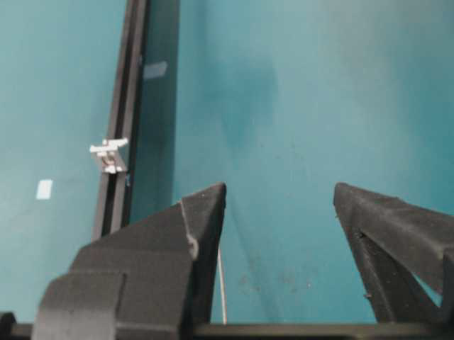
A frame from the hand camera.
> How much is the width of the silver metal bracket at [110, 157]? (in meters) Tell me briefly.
0.025 m, roughly.
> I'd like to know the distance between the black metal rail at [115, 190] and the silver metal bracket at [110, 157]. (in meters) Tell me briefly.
0.027 m
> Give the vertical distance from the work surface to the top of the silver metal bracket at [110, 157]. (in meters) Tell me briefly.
It reaches 0.064 m.
